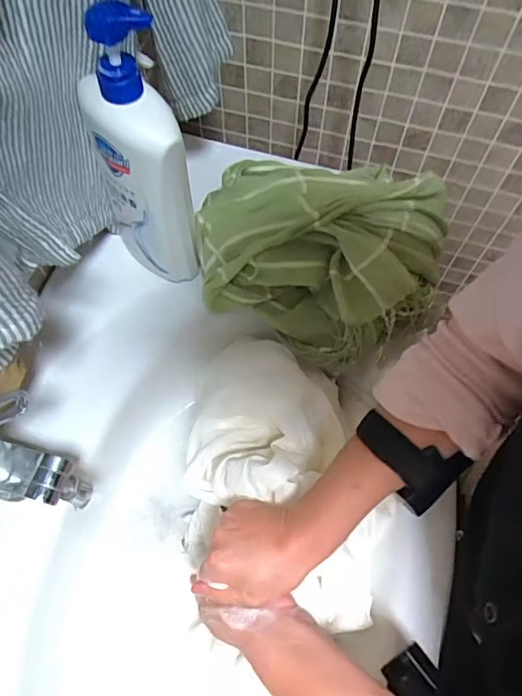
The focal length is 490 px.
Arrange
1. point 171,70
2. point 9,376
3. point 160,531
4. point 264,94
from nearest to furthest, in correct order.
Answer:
point 9,376, point 171,70, point 160,531, point 264,94

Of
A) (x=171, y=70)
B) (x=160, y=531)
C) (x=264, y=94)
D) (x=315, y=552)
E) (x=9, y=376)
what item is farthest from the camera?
(x=264, y=94)

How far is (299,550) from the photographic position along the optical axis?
1.250ft

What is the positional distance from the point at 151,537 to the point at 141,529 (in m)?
0.015

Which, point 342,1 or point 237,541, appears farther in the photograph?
point 342,1

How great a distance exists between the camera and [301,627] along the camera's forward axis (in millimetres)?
374

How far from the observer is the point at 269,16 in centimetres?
64.7

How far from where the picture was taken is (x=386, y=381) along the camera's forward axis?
1.262 ft

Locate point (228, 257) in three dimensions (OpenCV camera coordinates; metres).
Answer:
(-0.034, -0.096, 0.524)

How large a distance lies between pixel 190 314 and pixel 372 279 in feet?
0.745

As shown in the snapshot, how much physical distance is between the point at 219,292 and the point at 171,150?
17.6cm

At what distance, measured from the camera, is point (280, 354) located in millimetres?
548

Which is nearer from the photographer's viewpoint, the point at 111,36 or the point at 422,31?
the point at 111,36

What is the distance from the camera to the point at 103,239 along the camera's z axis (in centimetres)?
62.8

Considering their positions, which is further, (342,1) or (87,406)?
(342,1)

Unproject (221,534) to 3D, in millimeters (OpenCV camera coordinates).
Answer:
(-33, 158, 404)

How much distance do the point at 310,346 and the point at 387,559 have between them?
0.239 meters

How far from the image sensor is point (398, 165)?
0.792 metres

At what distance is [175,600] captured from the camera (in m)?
0.602

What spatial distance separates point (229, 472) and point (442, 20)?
575 millimetres

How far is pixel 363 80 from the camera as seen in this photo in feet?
2.258

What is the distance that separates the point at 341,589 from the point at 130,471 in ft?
0.952

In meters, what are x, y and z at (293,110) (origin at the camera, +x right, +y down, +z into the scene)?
(0.051, -0.366, 0.765)
